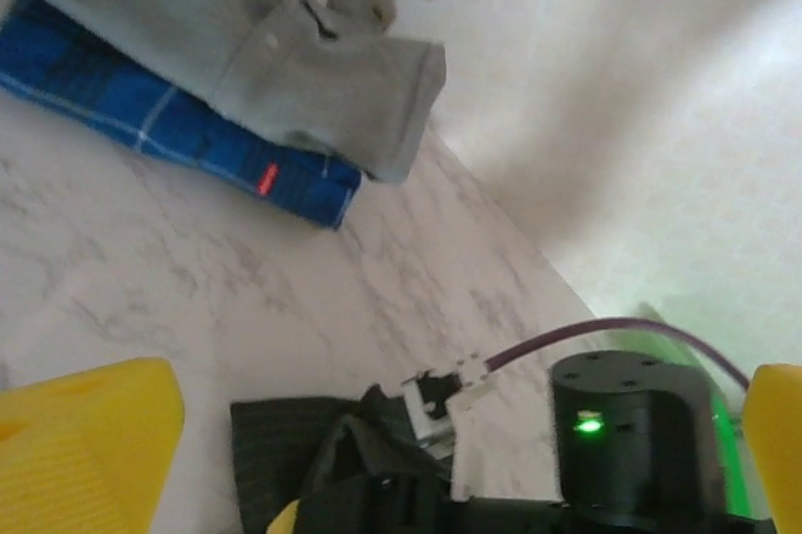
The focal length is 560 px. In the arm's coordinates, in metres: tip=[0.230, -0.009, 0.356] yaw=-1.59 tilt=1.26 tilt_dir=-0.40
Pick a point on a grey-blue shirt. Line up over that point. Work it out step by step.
Grey-blue shirt: at (272, 55)
Going straight down, the gripper lands: left of the image
Offset right in the image ≈ 0.050 m
Offset up in the image ≈ 0.304 m
Image right, in the arm's axes = (cos(yaw), sin(yaw)) = (cos(-1.59), sin(-1.59)) = (-0.019, -1.000)
Image up, in the arm's axes = (-sin(yaw), cos(yaw)) = (1.000, -0.019)
Move = offset right × image right + offset up × image up = 0.050 × (-0.019, -1.000) + 0.304 × (1.000, -0.019) = (0.303, -0.056) m
New position = tip + move = (0.230, -0.009) + (0.303, -0.056) = (0.533, -0.065) m
Distance to move = √(0.303² + (-0.056)²) = 0.308 m
Lined up already (within 0.02 m)? 0.308 ≥ 0.02, so no
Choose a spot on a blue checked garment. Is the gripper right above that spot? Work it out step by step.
Blue checked garment: at (172, 133)
Going straight down, the gripper lands: left of the image
Offset right in the image ≈ 0.020 m
Offset up in the image ≈ 0.245 m
Image right, in the arm's axes = (cos(yaw), sin(yaw)) = (cos(-1.59), sin(-1.59)) = (-0.019, -1.000)
Image up, in the arm's axes = (-sin(yaw), cos(yaw)) = (1.000, -0.019)
Move = offset right × image right + offset up × image up = 0.020 × (-0.019, -1.000) + 0.245 × (1.000, -0.019) = (0.245, -0.025) m
New position = tip + move = (0.230, -0.009) + (0.245, -0.025) = (0.475, -0.034) m
Distance to move = √(0.245² + (-0.025)²) = 0.246 m
Lined up (within 0.02 m)? 0.246 ≥ 0.02, so no
